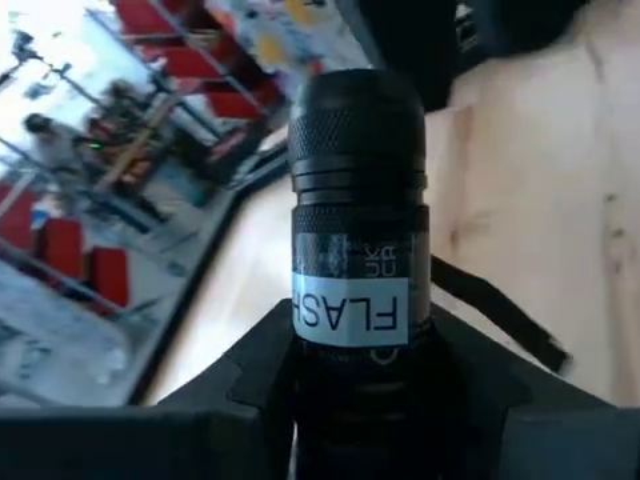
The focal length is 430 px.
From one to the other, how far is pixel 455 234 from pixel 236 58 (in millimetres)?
2552

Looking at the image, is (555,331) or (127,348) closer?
(555,331)

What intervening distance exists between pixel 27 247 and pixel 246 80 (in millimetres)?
1597

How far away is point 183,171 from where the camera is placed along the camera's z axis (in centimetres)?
368.0

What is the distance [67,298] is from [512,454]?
3.00 m

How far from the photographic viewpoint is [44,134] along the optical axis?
3.19 metres

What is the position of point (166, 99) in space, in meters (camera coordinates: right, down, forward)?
(-1.309, -1.195, 3.662)

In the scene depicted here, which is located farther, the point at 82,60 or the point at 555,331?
the point at 82,60

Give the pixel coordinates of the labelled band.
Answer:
(350, 316)

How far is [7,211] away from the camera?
7.994 ft

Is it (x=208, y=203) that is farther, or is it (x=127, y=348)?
(x=208, y=203)

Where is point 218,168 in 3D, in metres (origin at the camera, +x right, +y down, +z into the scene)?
(-0.676, -0.472, 2.864)

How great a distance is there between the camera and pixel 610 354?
196 millimetres

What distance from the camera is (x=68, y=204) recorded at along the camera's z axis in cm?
320.8

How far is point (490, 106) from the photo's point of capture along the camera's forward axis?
376 mm

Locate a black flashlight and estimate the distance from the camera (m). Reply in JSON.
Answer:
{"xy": [360, 200], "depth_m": 0.077}

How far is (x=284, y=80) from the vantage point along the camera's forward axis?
261.2 cm

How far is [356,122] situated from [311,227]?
2.0 cm

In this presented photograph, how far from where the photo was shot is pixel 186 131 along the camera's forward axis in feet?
12.18
